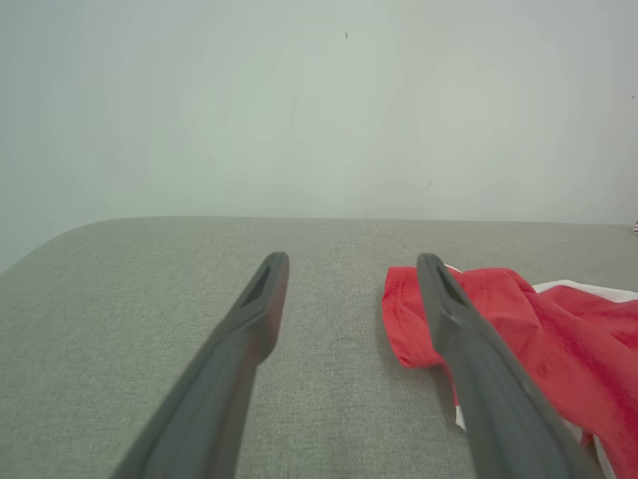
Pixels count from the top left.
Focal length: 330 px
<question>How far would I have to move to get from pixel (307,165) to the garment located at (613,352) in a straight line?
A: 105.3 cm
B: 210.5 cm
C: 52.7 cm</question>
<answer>C</answer>
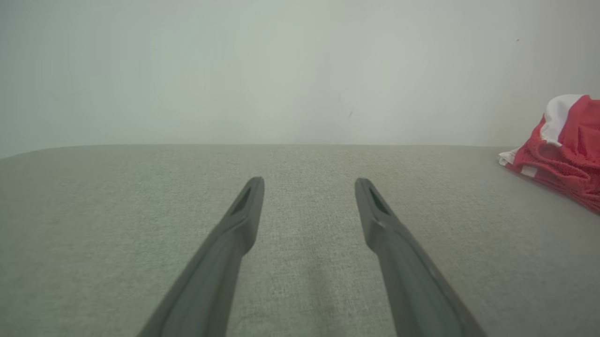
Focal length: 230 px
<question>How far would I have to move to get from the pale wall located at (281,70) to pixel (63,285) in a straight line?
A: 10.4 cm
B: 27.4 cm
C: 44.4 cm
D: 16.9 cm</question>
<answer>C</answer>
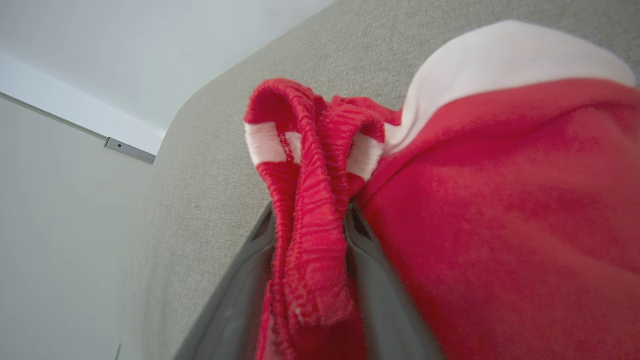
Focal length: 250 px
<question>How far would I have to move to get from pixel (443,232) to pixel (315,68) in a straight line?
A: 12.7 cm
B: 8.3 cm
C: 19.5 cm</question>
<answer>C</answer>
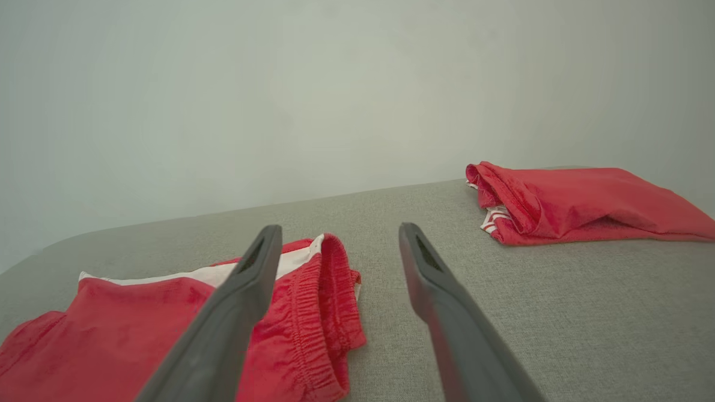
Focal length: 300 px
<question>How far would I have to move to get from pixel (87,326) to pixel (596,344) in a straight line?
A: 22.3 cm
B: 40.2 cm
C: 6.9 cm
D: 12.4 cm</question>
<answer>B</answer>
